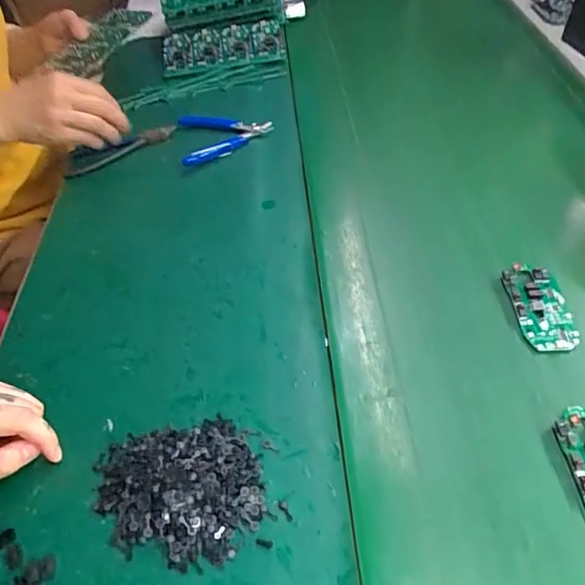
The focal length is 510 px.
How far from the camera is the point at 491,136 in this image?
129.8 centimetres

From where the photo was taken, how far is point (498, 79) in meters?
1.108

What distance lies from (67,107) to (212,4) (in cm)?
35.1

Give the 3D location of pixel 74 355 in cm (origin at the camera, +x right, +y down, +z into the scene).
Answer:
(-19.7, 5.7, 46.3)

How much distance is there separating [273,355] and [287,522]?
0.140 meters

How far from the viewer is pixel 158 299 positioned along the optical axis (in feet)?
1.643

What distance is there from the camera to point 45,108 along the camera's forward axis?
0.565m

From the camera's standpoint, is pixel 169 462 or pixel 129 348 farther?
pixel 129 348

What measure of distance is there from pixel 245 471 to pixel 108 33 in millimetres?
678

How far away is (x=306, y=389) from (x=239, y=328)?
3.65 inches

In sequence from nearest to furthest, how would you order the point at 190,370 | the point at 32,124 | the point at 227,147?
the point at 190,370 < the point at 32,124 < the point at 227,147

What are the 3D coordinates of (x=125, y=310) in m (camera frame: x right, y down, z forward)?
(-0.162, 0.018, 0.499)

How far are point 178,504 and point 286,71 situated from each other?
0.641 meters

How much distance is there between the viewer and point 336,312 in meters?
0.471

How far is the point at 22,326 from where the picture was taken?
1.586ft

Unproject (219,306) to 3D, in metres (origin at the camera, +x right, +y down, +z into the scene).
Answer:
(-0.069, 0.014, 0.483)

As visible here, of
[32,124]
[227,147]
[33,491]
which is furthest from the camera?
[227,147]

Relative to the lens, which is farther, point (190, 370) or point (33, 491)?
point (190, 370)

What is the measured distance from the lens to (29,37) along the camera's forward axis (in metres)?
0.810

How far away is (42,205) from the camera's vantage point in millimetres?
813

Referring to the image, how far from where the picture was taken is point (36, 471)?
15.11 inches

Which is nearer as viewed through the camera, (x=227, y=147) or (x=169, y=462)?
(x=169, y=462)

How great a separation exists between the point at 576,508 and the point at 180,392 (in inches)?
11.91
